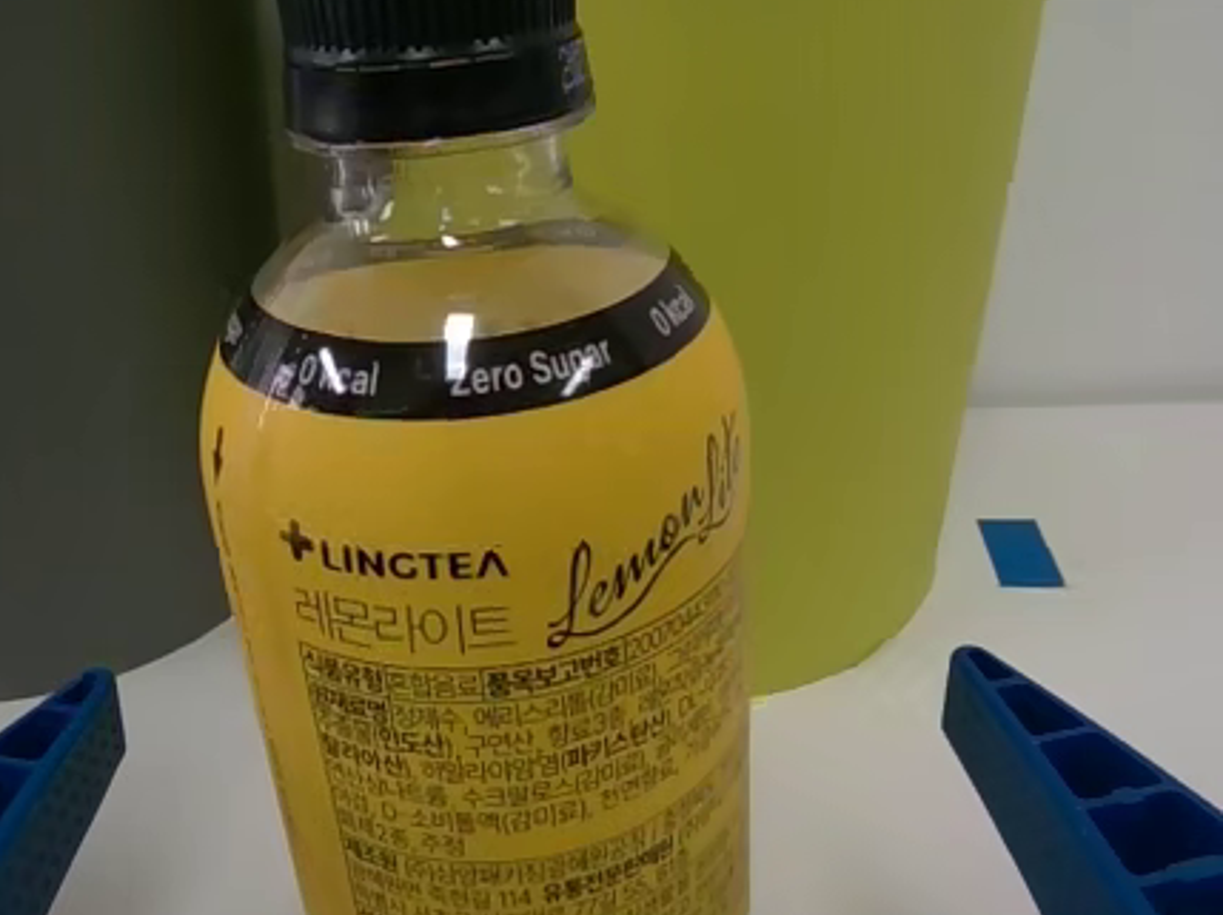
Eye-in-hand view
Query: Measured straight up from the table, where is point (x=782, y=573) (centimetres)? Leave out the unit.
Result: 4.1
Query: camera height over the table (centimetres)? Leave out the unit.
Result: 21.0
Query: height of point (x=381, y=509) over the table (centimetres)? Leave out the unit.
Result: 15.7
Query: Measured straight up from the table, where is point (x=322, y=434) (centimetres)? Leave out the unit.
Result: 16.3
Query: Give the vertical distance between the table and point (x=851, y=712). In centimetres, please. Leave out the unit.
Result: 0.0
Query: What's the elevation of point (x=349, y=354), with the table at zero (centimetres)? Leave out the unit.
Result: 16.9
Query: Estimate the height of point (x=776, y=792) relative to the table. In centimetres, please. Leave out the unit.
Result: 0.0
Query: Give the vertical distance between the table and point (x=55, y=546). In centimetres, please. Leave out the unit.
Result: 4.8
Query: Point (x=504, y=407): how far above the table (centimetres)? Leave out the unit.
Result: 16.5
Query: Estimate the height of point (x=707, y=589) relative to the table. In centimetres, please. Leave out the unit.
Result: 13.9
